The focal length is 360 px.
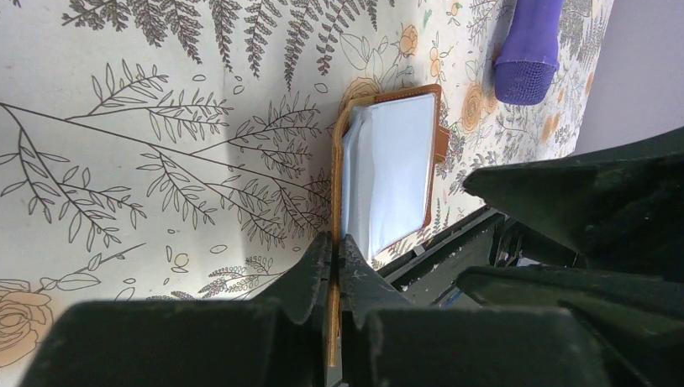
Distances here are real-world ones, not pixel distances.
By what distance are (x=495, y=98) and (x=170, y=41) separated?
30.1cm

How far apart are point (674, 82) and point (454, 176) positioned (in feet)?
1.786

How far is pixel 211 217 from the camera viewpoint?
151 millimetres

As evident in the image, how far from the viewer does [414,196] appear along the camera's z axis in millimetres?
246

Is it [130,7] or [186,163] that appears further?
[186,163]

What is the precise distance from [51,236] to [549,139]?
0.586 meters

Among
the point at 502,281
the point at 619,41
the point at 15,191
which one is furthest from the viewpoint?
the point at 619,41

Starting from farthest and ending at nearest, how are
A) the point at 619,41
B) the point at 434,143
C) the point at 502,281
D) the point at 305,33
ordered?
the point at 619,41
the point at 434,143
the point at 305,33
the point at 502,281

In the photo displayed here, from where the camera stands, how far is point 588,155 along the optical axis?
16.2cm

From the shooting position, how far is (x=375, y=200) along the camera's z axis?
0.216 metres

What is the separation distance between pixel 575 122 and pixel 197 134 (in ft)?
2.250

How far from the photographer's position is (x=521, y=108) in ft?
1.313

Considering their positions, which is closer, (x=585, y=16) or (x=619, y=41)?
(x=585, y=16)

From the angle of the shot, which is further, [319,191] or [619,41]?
[619,41]

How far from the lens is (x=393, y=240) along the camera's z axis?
244mm

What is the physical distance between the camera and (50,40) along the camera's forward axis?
0.324 ft

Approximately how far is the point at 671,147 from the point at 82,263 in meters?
0.227

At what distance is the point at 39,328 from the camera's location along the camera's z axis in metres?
0.115

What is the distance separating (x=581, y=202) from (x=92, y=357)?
19.2 centimetres

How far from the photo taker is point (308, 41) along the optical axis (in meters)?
0.164

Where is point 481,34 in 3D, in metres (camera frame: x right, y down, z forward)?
(0.112, -0.127, 0.287)

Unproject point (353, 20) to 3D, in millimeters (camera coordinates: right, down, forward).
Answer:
(6, -87, 181)

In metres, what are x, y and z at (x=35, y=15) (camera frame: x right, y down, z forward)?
(-0.082, -0.048, 0.095)
